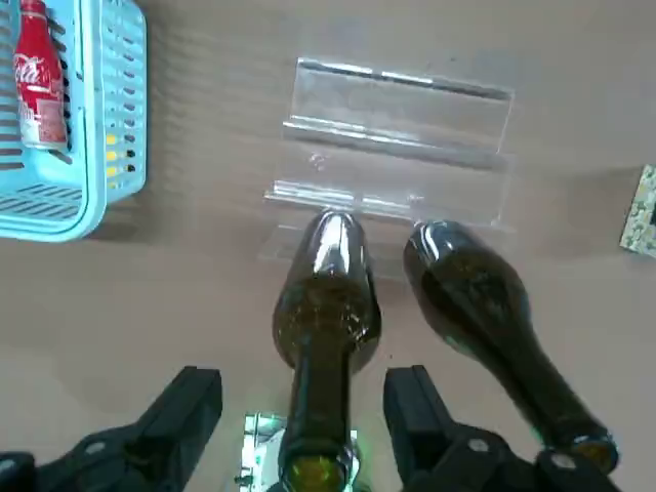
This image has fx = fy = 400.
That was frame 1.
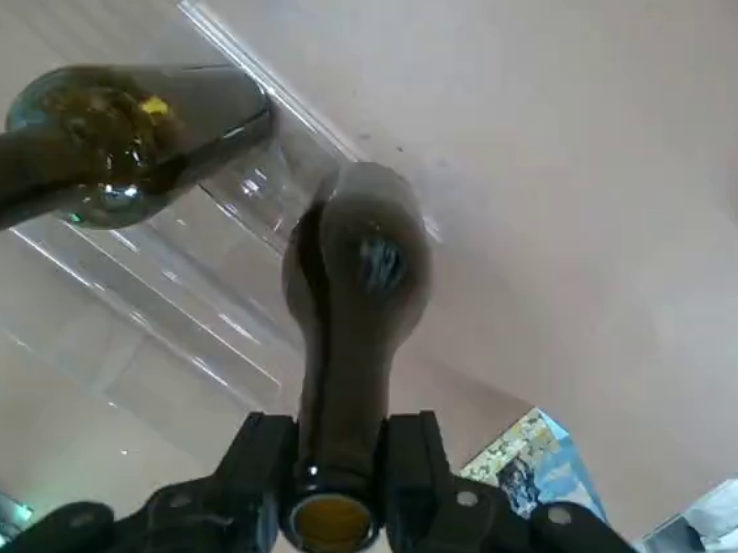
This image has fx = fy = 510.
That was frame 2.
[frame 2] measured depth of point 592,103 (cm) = 43.8
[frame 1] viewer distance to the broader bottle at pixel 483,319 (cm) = 26.6
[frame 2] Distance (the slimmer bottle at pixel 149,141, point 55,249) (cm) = 34.1
